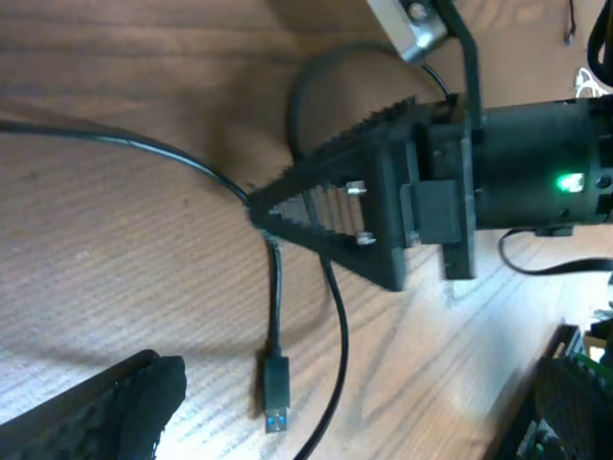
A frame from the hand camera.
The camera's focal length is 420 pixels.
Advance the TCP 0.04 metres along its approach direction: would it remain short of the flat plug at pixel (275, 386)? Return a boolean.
true

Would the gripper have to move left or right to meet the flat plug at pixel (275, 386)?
left

